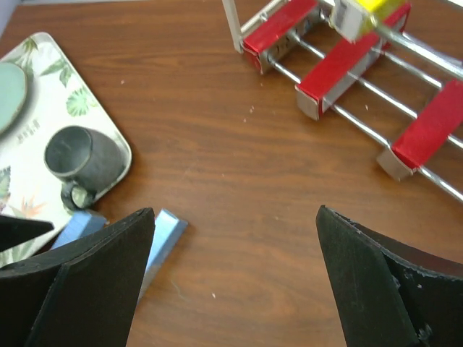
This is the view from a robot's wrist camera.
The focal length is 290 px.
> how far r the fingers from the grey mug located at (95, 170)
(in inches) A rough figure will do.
13 in
